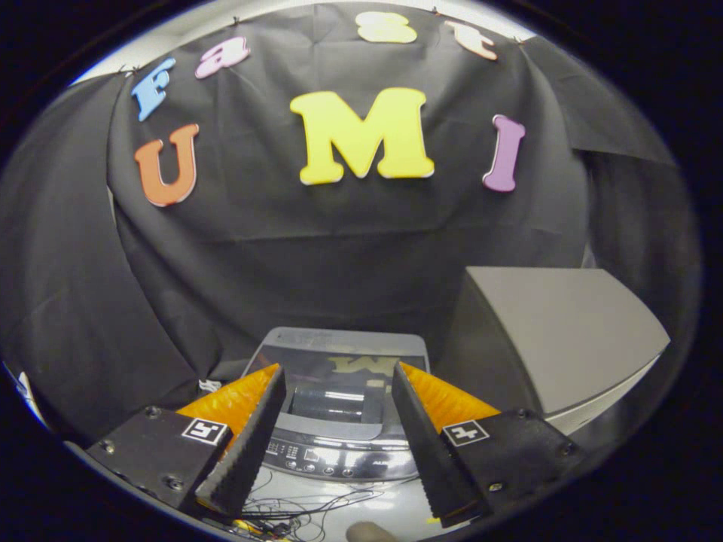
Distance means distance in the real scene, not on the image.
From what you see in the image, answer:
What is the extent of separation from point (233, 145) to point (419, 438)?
78.6 centimetres

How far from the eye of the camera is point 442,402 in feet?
0.326

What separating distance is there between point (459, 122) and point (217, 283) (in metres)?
0.992

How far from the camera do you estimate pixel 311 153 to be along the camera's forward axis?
56.1 cm

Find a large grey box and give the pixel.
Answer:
[564,339]

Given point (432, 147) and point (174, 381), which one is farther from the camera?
point (174, 381)

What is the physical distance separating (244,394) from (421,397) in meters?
0.093

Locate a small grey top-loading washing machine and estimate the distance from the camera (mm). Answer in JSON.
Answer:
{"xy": [338, 354], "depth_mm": 451}

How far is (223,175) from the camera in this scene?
58.0 cm

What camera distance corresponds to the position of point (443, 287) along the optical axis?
77.1cm

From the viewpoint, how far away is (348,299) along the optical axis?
79.2 cm

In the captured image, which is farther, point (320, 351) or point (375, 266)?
point (375, 266)

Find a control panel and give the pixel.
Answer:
[330,458]

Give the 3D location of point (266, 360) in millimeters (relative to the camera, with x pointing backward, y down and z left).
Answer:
(-441, 211, 192)

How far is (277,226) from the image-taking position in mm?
666

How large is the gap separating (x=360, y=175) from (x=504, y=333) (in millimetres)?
539

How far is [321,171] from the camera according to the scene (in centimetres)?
58.6

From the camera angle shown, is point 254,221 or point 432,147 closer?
point 432,147

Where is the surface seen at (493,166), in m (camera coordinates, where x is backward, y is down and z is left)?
(-0.574, -0.352, -0.397)

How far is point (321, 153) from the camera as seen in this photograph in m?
0.560
